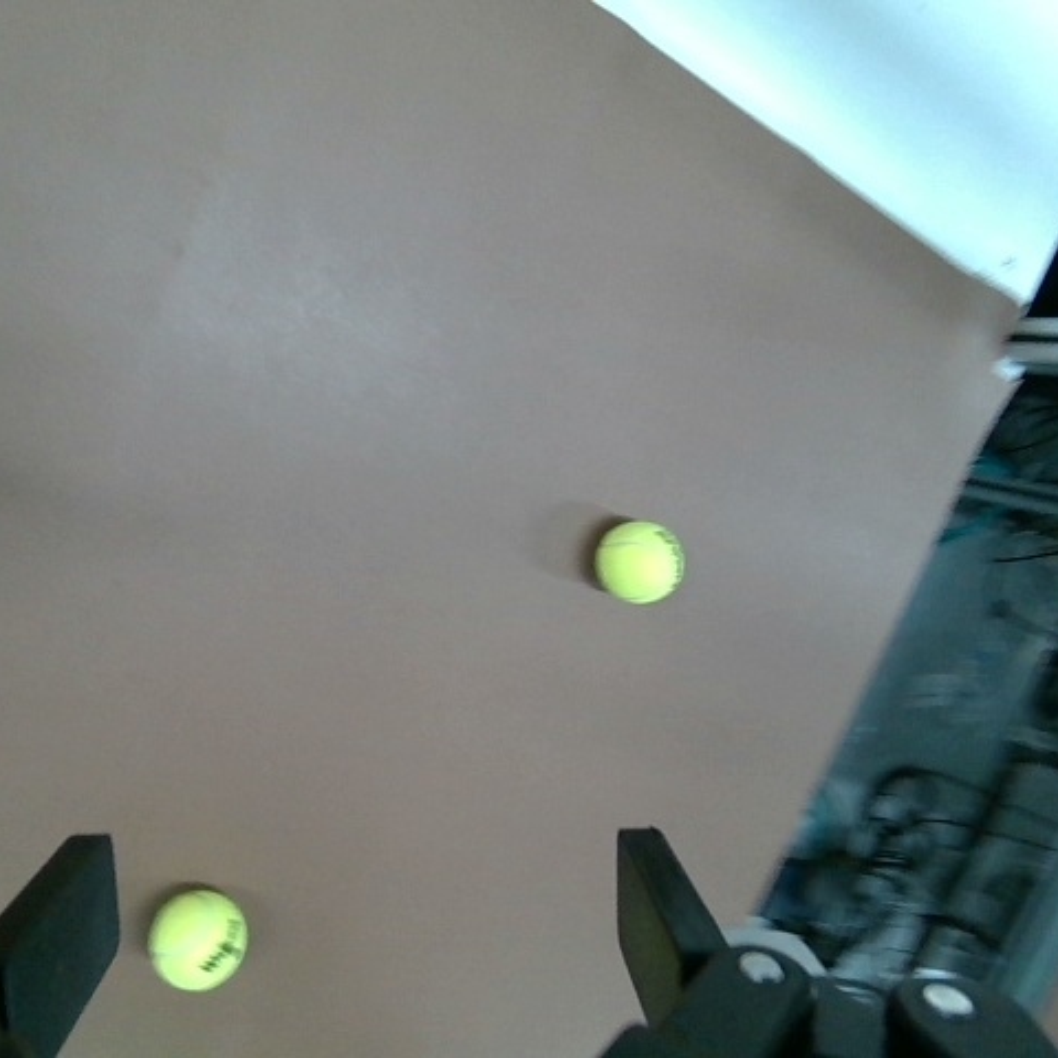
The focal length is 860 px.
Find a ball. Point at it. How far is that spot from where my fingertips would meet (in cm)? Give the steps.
Where the fingertips would meet: at (367, 843), depth: about 16.4 cm
Ball: at (201, 926), depth: about 63.0 cm
Forward = object depth - fingertip depth = 63.0 - 16.4 = 46.6 cm
Right of the fingertips: about -15.4 cm
Down from the fingertips: about 23.3 cm
Total distance = sqrt(forward^2 + right^2 + down^2) = sqrt(46.6^2 + (-15.4)^2 + 23.3^2) = 54.3 cm
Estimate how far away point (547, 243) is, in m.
0.64
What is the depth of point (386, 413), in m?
0.63
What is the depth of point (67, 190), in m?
0.52
